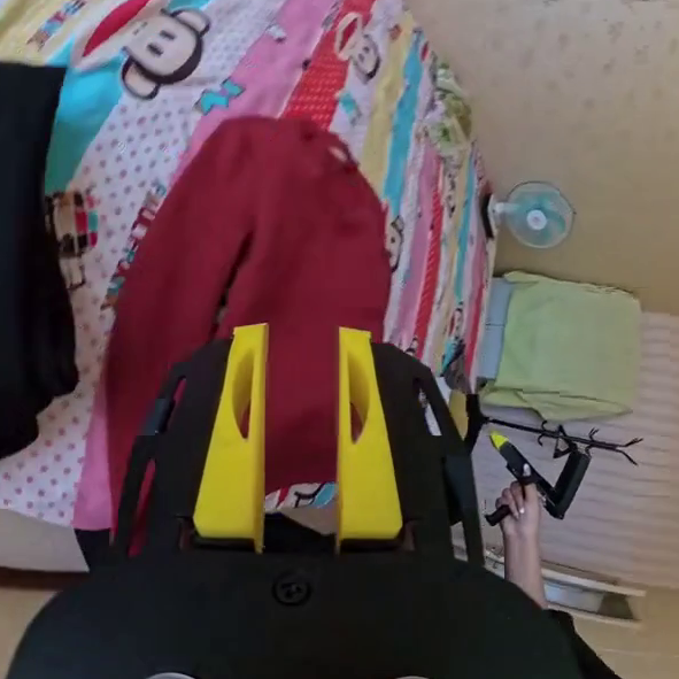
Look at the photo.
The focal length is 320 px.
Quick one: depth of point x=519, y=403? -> approximately 2.27 m
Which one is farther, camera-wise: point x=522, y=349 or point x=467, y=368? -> point x=522, y=349
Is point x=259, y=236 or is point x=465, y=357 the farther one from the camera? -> point x=465, y=357
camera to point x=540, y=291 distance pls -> approximately 2.20 m
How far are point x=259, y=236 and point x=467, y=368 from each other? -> approximately 1.18 m
